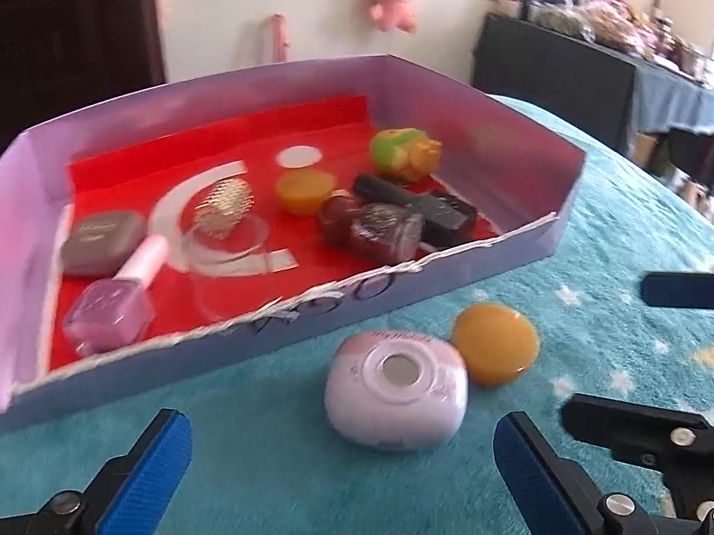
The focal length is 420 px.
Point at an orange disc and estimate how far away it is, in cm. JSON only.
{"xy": [494, 344], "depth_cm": 16.0}
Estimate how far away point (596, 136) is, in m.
0.976
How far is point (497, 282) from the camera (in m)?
0.208
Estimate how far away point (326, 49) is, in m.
1.137
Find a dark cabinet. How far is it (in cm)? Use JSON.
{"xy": [562, 72], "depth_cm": 100.0}
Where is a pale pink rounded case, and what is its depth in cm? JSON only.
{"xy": [396, 395], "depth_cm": 13.5}
